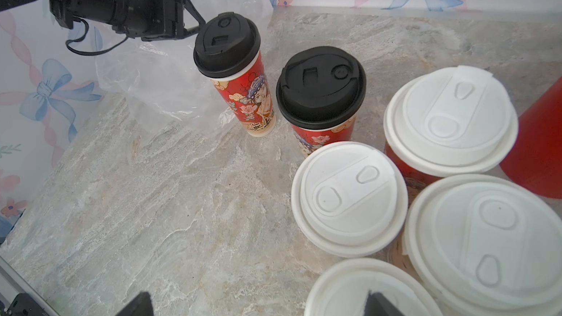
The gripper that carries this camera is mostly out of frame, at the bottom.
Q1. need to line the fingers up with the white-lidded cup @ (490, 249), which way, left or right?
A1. Confirmed: right.

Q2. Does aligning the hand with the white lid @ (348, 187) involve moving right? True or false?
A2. True

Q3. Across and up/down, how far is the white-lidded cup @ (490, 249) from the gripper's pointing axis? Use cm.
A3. Move the gripper 13.9 centimetres right and 2.2 centimetres down.

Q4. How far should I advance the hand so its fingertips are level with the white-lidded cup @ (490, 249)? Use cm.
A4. About 5.2 centimetres, forward only.

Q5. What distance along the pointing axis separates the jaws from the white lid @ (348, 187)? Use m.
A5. 0.101 metres.

